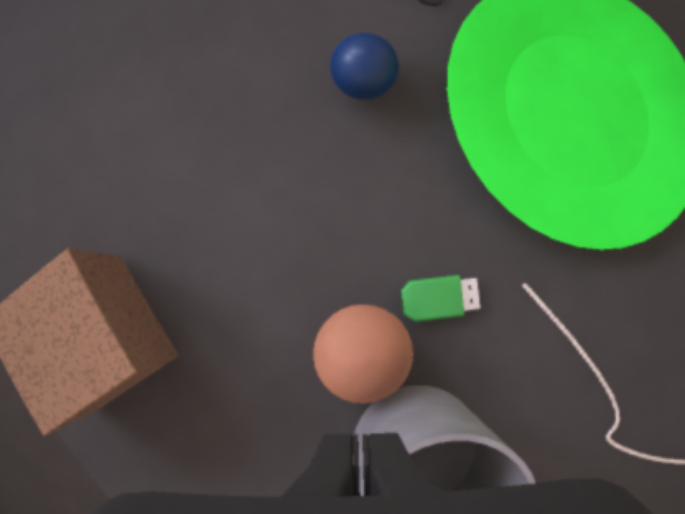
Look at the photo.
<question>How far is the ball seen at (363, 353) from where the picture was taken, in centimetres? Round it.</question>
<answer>27 centimetres</answer>
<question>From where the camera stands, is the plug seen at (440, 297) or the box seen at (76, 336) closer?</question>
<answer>The box</answer>
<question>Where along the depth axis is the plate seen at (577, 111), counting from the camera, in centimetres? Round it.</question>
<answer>33 centimetres</answer>
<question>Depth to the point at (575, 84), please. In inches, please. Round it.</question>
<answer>13 inches</answer>
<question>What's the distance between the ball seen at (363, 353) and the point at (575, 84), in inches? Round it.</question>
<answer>9 inches</answer>
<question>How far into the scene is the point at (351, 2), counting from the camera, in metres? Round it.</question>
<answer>0.34 metres</answer>
